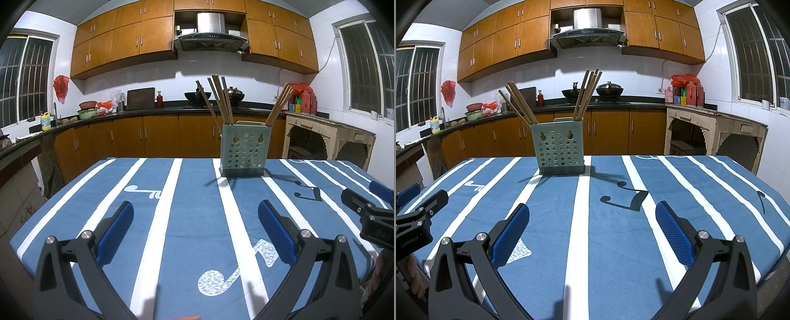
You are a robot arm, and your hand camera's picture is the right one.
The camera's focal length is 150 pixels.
> Find the distance between the pale green perforated utensil holder at x=560, y=149 and the camera. A rough figure will do. Tell me briefly.
Roughly 382 mm from the viewpoint.
> Need the closer of pixel x=648, y=83 and the worn cream cabinet at x=716, y=133 to the camera. Reply in plain English.
The worn cream cabinet at x=716, y=133, by the look of it.
> Which has more distance from the camera: pixel x=595, y=194 or the blue tablecloth at x=618, y=222? Tell me briefly.
Pixel x=595, y=194 is deeper.
> How far is pixel x=489, y=211 from me, looking through this camera? A rough figure will do. Tell me briefly.
Approximately 253 mm.
> Between pixel x=661, y=61 and pixel x=655, y=268, which is further from where the shot was taken? Tell me briefly.
pixel x=661, y=61
> Could you estimate how far pixel x=682, y=176 is from the camera? A rough figure will do. Tell me briefly.
About 372 mm.
> Estimate the distance from the camera to pixel x=595, y=182. A rough figure will do. Tell me briefly.
Around 367 mm.
> Now find how far pixel x=595, y=182 is from the pale green perforated utensil holder at x=560, y=149. A rough figure will do. Tell me briefly.
Roughly 122 mm.
